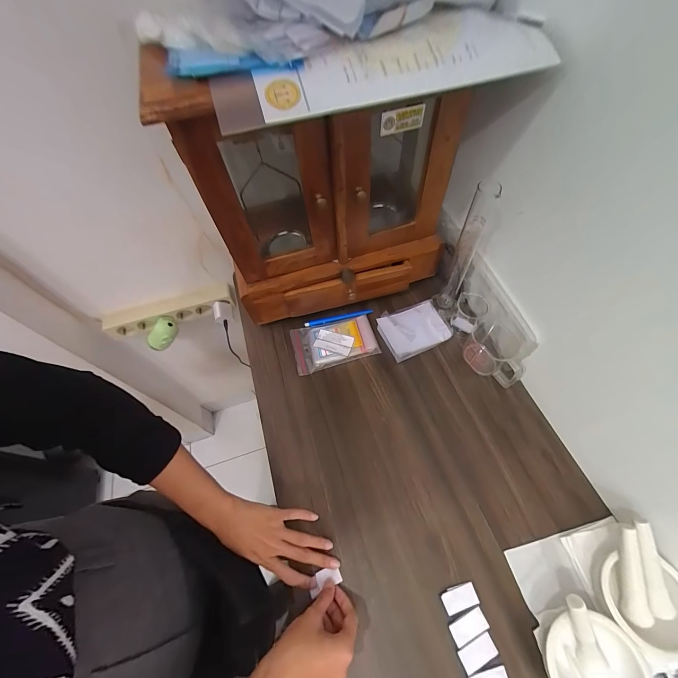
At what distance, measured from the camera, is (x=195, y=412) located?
1.23 metres

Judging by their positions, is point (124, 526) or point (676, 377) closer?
point (124, 526)

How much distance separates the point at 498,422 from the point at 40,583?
550mm

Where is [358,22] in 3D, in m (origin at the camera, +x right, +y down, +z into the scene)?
(0.019, -0.300, 0.295)

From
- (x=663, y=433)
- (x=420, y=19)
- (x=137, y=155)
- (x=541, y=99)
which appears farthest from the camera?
(x=137, y=155)

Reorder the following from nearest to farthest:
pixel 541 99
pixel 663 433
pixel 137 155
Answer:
pixel 541 99 < pixel 663 433 < pixel 137 155

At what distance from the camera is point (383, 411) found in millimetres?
533

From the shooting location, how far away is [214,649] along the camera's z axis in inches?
14.46

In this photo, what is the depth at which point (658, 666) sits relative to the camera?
0.35 meters

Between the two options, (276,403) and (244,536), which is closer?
(244,536)

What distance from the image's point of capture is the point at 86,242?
62.6 cm

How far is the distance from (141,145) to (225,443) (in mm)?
1091

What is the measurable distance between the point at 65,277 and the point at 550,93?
0.87 m

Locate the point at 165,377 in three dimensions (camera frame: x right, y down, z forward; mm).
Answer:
(-587, 131, 1057)

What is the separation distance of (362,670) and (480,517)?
23.6 centimetres

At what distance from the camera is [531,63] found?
302mm

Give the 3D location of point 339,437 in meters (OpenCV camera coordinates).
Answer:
(0.001, 0.165, 0.516)

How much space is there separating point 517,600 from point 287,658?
0.950 ft

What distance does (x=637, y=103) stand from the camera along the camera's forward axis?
0.41 meters

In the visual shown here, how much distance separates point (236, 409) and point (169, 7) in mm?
1249

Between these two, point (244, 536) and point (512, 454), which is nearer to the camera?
point (244, 536)

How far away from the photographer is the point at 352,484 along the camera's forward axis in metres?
0.48

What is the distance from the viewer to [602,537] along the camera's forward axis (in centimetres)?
41.1
